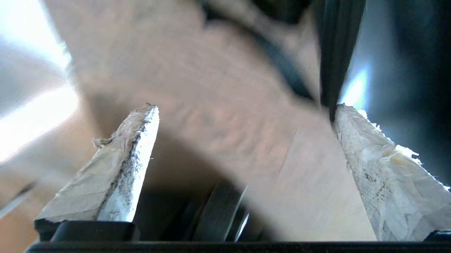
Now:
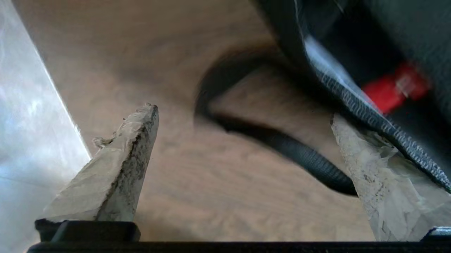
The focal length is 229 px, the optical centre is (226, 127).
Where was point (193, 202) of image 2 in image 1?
[162, 88]
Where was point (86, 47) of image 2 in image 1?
out of view
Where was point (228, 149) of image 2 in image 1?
[209, 30]
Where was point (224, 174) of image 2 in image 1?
[200, 61]
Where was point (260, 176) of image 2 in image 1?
[237, 67]
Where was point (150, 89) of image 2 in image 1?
out of view
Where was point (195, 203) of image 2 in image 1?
[164, 90]
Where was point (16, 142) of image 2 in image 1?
out of view
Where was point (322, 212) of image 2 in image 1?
[287, 113]
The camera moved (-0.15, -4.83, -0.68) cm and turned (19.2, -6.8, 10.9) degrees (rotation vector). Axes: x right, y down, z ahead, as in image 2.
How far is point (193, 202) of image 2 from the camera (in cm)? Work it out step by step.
Same point in image 1: (162, 88)
Lens distortion: small
Without the rotation = (162, 88) rotated by (-19.2, 6.8, -10.9) degrees = (191, 175)
Shift in y = 175 - 202 = -27 px
Pixels from centre = 175 - 127 = 48 px
Depth = (focal length × move down - pixels from centre × move ahead) / shift = (229 × (-4.83) - 48 × (-0.68)) / (-27) = (-1106.07 - (-32.64)) / (-27) = -1073.43 / (-27) = 39.8 cm
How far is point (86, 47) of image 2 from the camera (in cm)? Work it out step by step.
Same point in image 1: out of view, so can't triangulate
Depth ≈ 32.8 cm
